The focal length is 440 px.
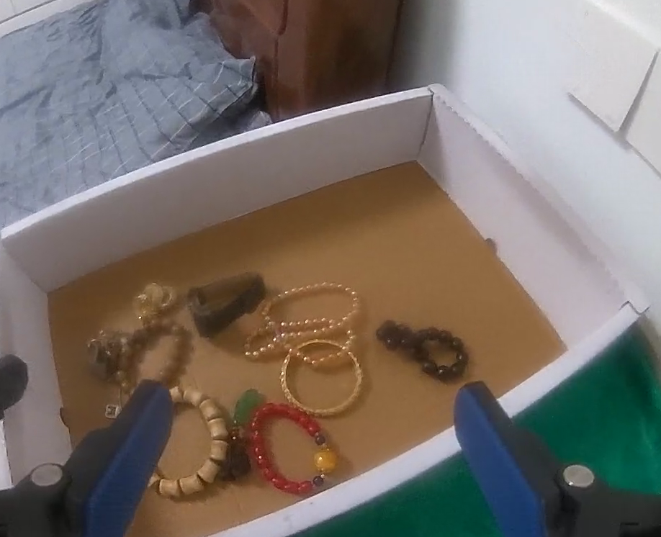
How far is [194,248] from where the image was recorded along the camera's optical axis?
430 mm

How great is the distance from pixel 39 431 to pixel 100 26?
5.306ft

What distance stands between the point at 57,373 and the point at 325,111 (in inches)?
14.07

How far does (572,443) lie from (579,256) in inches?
6.36

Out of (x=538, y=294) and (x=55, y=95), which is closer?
(x=538, y=294)

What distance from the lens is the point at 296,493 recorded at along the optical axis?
302mm

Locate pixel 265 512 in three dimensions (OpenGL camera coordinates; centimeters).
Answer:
(-4.7, -18.2, -29.2)

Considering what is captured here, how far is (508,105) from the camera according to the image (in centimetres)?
44.4

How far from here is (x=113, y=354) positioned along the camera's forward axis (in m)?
0.347

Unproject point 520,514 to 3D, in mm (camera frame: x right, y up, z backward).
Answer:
(41, -52, -78)

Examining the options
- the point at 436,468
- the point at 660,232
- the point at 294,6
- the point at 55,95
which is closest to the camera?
the point at 436,468

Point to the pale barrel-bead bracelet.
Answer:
(204, 456)

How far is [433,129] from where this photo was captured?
0.462 meters

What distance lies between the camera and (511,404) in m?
0.249

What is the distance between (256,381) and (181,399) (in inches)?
2.54

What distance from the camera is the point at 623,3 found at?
0.256 meters

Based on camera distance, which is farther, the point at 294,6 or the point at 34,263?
the point at 294,6

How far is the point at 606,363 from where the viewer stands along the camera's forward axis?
362mm
